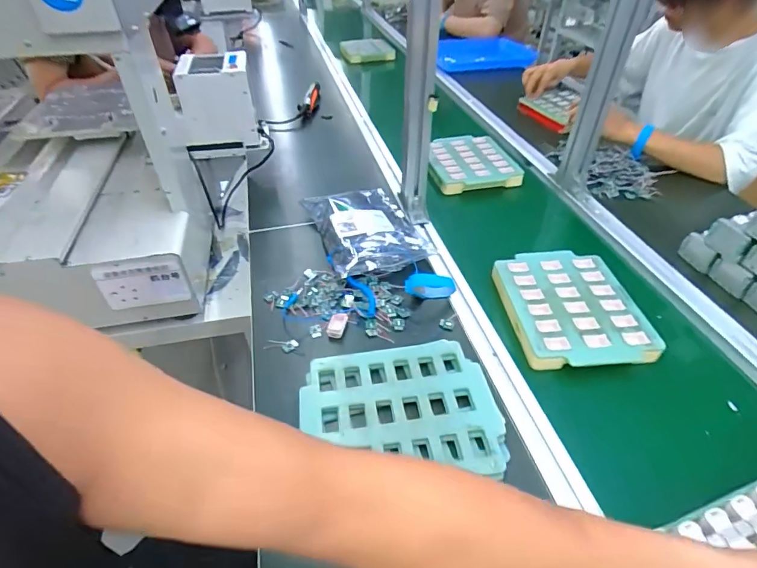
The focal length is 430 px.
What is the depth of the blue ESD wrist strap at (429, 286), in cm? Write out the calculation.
Endpoints: (404, 285), (455, 286)
Physical span ≈ 7.6 cm
Span in pixels = sqrt((455 - 404)^2 + (286 - 285)^2) = 51 px
Distance = focal length * physical span / span in pixels = 430 * 7.6 / 51 = 64.1 cm
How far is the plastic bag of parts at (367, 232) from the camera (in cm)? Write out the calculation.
Endpoints: (350, 191), (390, 273)
Physical span ≈ 16.4 cm
Span in pixels = sqrt((390 - 350)^2 + (273 - 191)^2) = 91 px
Distance = focal length * physical span / span in pixels = 430 * 16.4 / 91 = 77.5 cm
